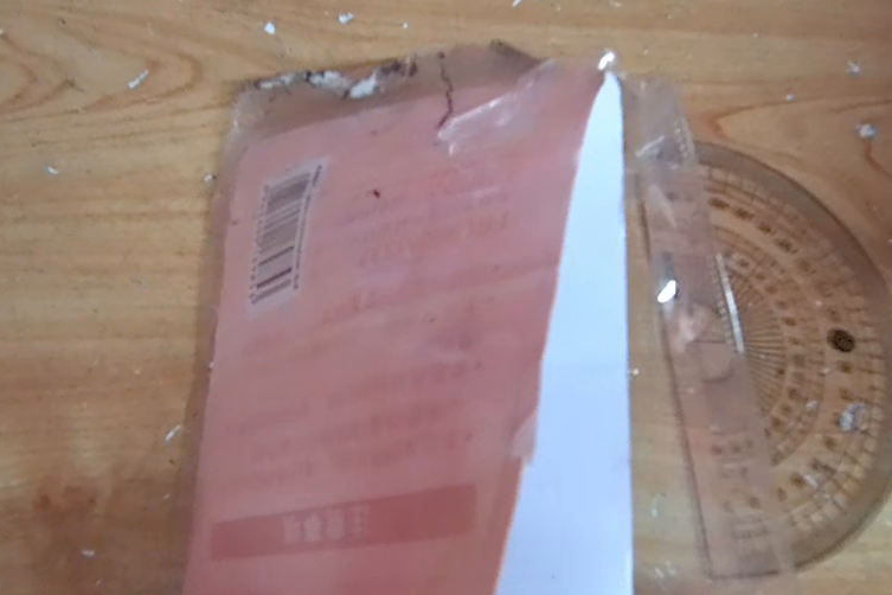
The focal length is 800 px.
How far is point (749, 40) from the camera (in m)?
0.207
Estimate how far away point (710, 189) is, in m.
0.190
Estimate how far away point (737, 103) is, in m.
0.200
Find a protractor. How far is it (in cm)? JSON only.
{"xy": [816, 311], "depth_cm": 18.3}
